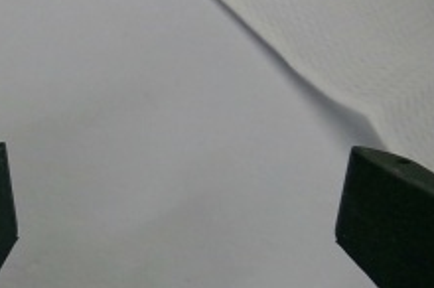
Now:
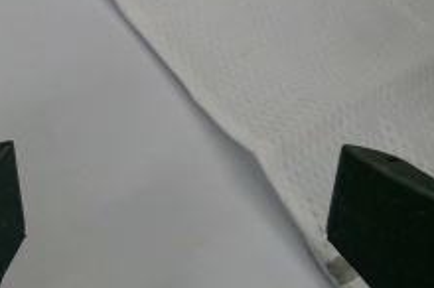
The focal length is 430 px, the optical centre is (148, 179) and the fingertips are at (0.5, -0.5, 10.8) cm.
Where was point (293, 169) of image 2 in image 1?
[403, 133]
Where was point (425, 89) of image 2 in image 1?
out of view
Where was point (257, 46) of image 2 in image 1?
[344, 20]
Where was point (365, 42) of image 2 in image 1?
out of view
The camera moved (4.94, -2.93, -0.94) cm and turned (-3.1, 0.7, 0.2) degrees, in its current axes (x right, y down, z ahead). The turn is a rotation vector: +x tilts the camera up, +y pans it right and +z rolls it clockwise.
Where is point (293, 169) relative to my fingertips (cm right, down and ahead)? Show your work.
Match in image 1: (403, 133)
Lens distortion: small
Corrected for the turn = (403, 133) rotated by (3.1, -0.7, -0.2) degrees = (398, 109)
Parallax in x = 398 - 293 = 105 px
Pixels from centre = 398 - 148 = 250 px
Depth = (focal length × move right - pixels from centre × move ahead) / parallax = (430 × 4.94 - 250 × (-0.94)) / 105 = (2124.2 - (-235)) / 105 = 2359.2 / 105 = 22.5 cm
Right of the camera = (x - centre x) × depth / focal length = (293 - 148) × 22.5 / 430 = 7.6 cm
Down from the camera = (y - centre y) × depth / focal length = (169 - 179) × 22.5 / 430 = -0.5 cm
From the fingertips = (right, down, depth) - fingertips = (7.6, -0.5, 22.5) - (0.5, -0.5, 10.8) = (7.1, 0.0, 11.7) cm
Between the fingers? no
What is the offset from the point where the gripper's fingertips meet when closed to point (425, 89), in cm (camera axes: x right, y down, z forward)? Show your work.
Match in image 1: out of view, so can't triangulate
Depth by eye ≈ 26.8 cm
Right of the camera ≈ 17.5 cm
Down from the camera ≈ -5.7 cm
From the fingertips = (right, down, depth) - fingertips = (17.5, -5.7, 26.8) - (0.5, -0.5, 10.8) = (17.0, -5.2, 16.0) cm
Between the fingers? no
